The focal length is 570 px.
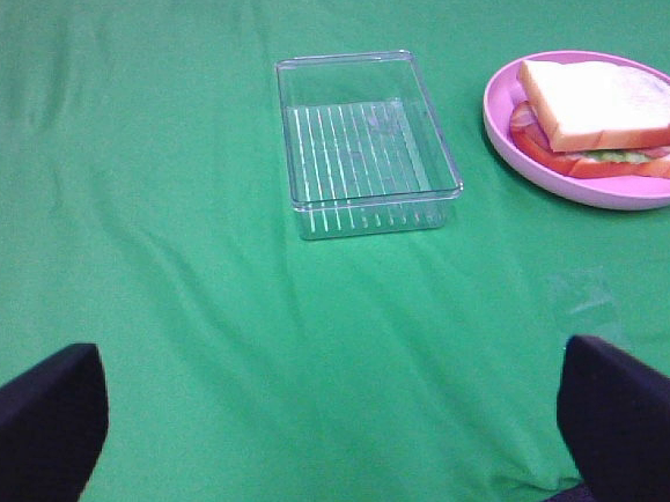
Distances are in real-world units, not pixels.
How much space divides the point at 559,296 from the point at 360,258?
0.152 metres

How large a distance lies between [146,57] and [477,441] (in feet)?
1.669

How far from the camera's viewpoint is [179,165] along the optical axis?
51.5cm

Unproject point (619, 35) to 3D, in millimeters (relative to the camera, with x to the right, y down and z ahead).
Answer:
(330, -250, 661)

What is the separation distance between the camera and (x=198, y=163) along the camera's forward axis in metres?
0.516

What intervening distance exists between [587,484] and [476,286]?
331mm

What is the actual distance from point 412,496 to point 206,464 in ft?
0.409

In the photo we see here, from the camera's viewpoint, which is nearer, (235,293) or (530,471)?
(530,471)

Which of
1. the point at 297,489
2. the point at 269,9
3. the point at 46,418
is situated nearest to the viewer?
the point at 46,418

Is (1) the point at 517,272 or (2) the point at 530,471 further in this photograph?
(1) the point at 517,272

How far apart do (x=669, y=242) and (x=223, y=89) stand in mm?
433

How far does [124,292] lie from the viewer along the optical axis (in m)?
0.429

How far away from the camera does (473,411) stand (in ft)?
1.238

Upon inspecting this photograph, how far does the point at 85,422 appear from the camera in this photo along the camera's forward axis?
111mm

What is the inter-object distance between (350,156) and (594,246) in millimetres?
221

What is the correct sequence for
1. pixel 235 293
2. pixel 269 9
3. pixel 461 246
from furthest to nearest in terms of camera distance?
pixel 269 9, pixel 461 246, pixel 235 293

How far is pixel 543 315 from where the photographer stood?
1.391ft

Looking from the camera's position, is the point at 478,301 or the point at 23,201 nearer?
the point at 478,301

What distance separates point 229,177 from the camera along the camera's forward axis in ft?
1.661

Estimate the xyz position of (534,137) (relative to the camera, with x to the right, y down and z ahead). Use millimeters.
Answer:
(177, -101, 507)

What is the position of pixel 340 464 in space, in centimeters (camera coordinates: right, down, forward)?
(0.3, 13.0, 35.5)

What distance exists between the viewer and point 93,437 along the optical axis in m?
0.115

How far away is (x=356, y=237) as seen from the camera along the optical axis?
18.34 inches
